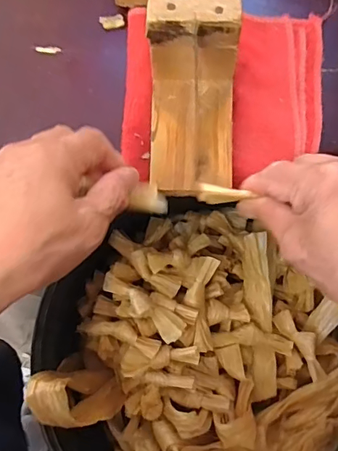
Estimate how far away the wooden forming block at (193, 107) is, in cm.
32.2
